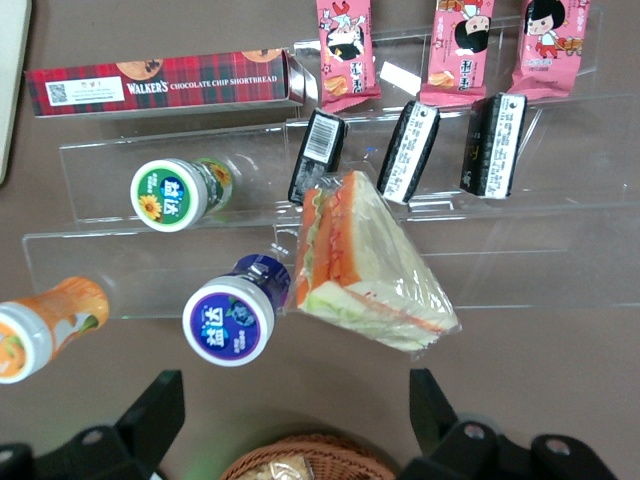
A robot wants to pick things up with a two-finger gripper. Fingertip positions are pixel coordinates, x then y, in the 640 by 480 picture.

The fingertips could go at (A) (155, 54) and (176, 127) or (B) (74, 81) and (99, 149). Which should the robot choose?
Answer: A

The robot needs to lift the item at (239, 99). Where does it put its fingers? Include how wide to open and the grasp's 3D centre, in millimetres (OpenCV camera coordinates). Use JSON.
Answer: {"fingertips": [[165, 55], [173, 125]], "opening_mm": 62, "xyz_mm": [-144, -140, 357]}

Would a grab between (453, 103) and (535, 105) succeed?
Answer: Yes

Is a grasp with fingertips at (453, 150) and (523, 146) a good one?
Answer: Yes

